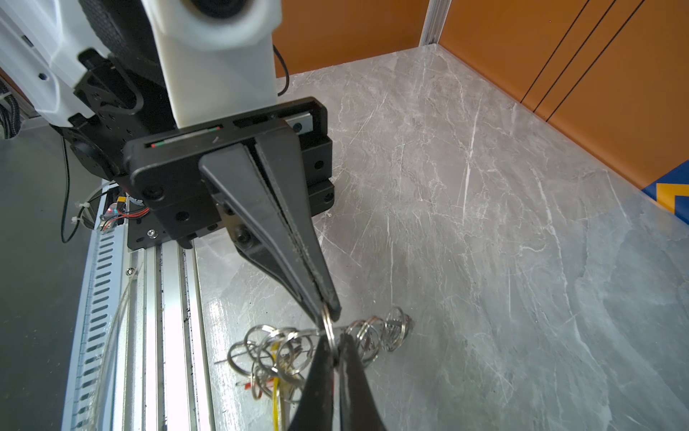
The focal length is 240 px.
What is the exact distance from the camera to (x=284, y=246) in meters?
0.10

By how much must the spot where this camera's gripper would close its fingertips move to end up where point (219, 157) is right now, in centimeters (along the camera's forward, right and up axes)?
(1.0, -4.9, 7.1)

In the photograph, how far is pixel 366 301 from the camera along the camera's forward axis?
307 millimetres

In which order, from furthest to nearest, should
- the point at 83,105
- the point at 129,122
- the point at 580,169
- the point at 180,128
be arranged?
the point at 580,169 → the point at 83,105 → the point at 129,122 → the point at 180,128

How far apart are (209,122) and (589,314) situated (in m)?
0.45

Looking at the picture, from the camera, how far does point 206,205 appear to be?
128 mm

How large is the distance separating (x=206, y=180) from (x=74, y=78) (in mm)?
167

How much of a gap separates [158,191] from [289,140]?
0.06 metres

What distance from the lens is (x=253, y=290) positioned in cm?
31.3

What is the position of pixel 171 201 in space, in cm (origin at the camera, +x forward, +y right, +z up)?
(11.1, -7.5, 0.3)

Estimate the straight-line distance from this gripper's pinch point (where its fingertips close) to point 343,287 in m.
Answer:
0.23

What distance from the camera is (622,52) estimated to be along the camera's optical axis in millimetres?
414

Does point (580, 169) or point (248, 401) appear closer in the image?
point (248, 401)

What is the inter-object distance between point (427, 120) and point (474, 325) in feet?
1.24

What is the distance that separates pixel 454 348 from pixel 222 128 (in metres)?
0.31

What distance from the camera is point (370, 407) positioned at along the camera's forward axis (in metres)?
0.06

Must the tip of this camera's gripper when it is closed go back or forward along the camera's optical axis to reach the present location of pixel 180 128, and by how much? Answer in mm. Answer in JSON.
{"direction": "forward", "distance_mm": 23}

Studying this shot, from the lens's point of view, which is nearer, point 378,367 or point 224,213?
point 224,213

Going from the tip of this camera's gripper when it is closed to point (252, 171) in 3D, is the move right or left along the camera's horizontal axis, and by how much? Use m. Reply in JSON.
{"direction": "left", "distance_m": 0.035}

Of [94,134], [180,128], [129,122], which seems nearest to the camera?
[180,128]

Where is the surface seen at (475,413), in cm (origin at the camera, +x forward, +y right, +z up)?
(24.8, 14.3, -19.8)

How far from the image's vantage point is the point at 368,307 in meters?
0.30

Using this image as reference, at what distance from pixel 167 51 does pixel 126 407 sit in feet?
1.08

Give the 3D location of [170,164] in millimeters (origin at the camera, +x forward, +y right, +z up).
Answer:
(101, -69, 17)

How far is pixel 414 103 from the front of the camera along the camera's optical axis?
1.777 ft

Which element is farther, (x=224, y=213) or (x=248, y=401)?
(x=248, y=401)

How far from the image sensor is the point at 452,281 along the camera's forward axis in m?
0.32
